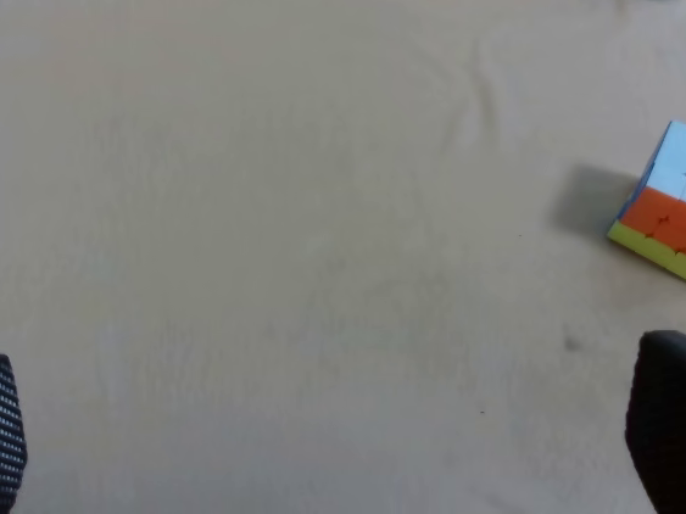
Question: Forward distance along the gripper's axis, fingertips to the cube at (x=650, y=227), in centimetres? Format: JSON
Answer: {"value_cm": 27}

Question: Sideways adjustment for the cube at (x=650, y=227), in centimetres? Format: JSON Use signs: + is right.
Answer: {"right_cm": 19}

